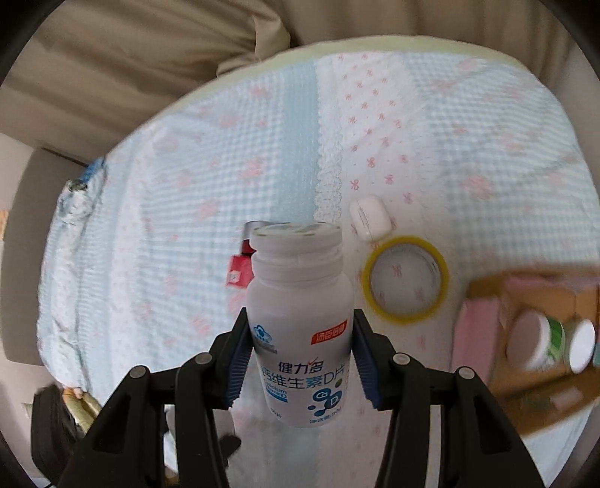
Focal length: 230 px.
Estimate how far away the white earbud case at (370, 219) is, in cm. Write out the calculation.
Physical span ≈ 4.7 cm
Opposite edges: (353, 228), (387, 211)
Span in pixels = √((387 − 353)² + (228 − 211)²) = 38 px
Distance from the camera = focal length × physical span / span in pixels = 230 × 4.7 / 38 = 28.4 cm
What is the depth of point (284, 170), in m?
0.330
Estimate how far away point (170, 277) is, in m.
0.375
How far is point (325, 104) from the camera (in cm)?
32.8
